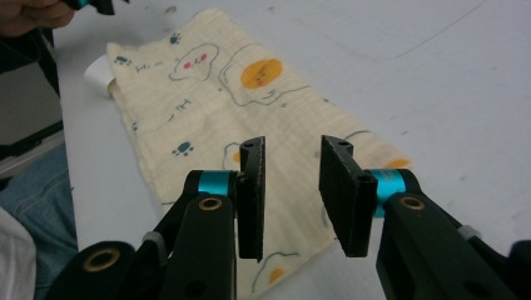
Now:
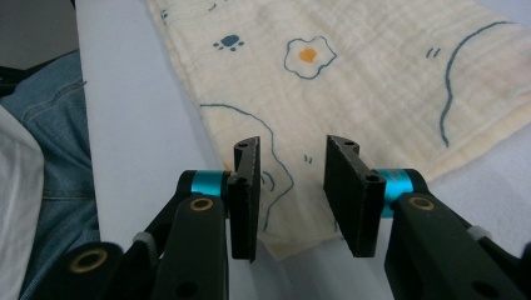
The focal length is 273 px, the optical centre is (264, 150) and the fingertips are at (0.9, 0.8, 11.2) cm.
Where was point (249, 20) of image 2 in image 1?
[198, 128]
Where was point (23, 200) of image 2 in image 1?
[18, 292]
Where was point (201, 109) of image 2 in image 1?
[162, 207]
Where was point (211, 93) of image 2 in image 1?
[169, 193]
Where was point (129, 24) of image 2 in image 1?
[107, 134]
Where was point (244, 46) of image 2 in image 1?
[194, 151]
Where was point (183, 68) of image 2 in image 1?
[149, 172]
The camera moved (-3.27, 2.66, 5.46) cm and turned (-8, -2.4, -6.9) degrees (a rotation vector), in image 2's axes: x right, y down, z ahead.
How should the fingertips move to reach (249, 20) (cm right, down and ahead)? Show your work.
Match in image 1: (198, 128)
Lens distortion: small
With the camera's turn undone = (198, 128) rotated by (8, 2.4, 6.9) degrees = (214, 82)
Shift in y = 82 - 20 = 62 px
Pixels from centre = 82 - 150 = -68 px
Depth = (focal length * move down - pixels from centre * move ahead) / shift = (273 * 2.66 - (-68) * 5.46) / 62 = (726.18 - (-371.28)) / 62 = 1097.46 / 62 = 17.7 cm
Right of the camera = (x - centre x) * depth / focal length = (249 - 264) * 17.7 / 273 = -1.0 cm
Down from the camera = (y - centre y) * depth / focal length = (20 - 150) * 17.7 / 273 = -8.4 cm
From the fingertips = (right, down, depth) - fingertips = (-1.0, -8.4, 17.7) - (0.9, 0.8, 11.2) = (-1.9, -9.2, 6.5) cm
Between the fingers? no
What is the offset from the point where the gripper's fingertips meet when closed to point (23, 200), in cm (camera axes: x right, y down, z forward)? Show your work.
Match in image 1: (18, 292)
Lens distortion: small
With the camera's turn undone = (18, 292) rotated by (8, 2.4, 6.9) degrees = (38, 216)
Shift in y = 216 - 200 = 16 px
Pixels from centre = 216 - 150 = 66 px
Depth = (focal length * move down - pixels from centre * move ahead) / shift = (273 * 2.66 - 66 * 5.46) / 16 = (726.18 - 360.36) / 16 = 365.82 / 16 = 22.9 cm
Right of the camera: about -20.5 cm
Down from the camera: about 4.3 cm
From the fingertips = (right, down, depth) - fingertips = (-20.5, 4.3, 22.9) - (0.9, 0.8, 11.2) = (-21.4, 3.5, 11.7) cm
Between the fingers? no
